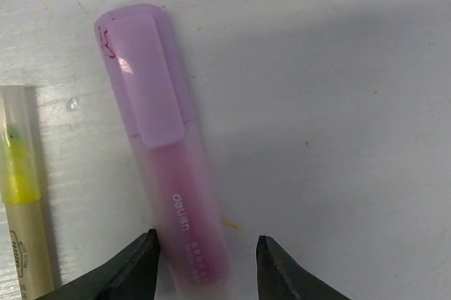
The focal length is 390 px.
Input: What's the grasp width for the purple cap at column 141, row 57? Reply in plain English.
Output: Close to 1.0 inches.
